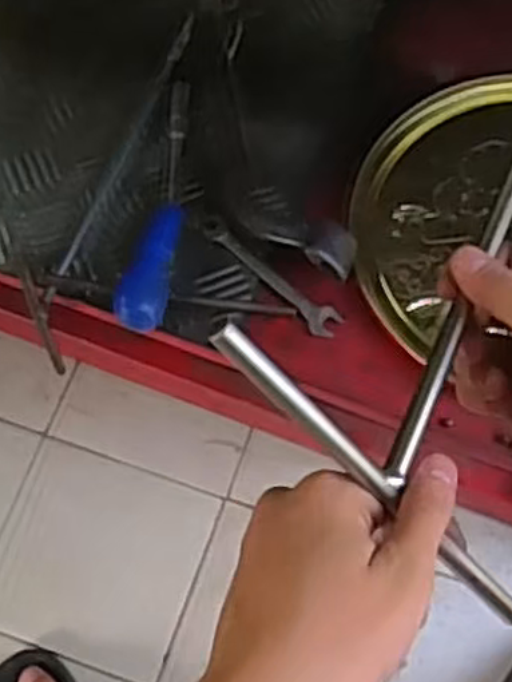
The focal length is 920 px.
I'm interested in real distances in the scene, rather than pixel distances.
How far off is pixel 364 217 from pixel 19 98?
0.917ft

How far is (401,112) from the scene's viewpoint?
0.70 meters

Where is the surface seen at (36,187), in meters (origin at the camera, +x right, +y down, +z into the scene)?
(-0.161, -0.111, 0.676)

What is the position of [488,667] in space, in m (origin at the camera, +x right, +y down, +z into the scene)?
(0.210, 0.296, 0.820)

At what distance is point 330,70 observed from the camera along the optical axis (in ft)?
2.45

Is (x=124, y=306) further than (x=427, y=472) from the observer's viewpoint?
Yes

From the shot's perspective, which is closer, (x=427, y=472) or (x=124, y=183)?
(x=427, y=472)

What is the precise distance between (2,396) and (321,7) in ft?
1.61

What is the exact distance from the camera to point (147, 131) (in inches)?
27.28

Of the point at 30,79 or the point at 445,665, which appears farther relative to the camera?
the point at 445,665

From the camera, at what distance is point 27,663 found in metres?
0.82

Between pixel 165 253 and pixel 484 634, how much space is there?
47.5cm

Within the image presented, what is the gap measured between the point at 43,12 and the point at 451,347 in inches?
20.30

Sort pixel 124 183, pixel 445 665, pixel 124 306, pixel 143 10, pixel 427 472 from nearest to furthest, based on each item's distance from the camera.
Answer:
pixel 427 472, pixel 124 306, pixel 124 183, pixel 143 10, pixel 445 665

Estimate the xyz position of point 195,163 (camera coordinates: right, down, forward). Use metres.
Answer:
(-0.043, -0.125, 0.664)

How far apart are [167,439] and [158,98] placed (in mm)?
350

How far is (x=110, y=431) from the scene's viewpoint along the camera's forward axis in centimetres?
92.7

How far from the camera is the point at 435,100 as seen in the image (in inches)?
27.66

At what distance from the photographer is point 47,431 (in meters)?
0.93

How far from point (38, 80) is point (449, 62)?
0.31 meters

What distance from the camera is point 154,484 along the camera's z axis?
897 mm

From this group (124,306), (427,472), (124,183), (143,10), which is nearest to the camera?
(427,472)

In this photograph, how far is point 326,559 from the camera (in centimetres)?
31.6
